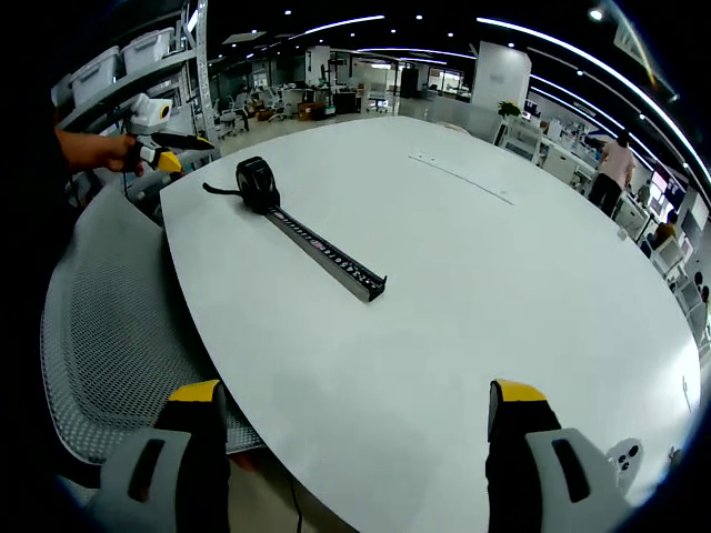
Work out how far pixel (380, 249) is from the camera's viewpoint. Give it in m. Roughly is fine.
Roughly 0.31 m.
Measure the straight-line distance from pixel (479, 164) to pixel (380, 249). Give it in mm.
~524 mm
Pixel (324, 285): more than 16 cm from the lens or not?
yes
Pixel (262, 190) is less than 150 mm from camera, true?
no
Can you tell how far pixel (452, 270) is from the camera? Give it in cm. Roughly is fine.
The depth is 29 cm.
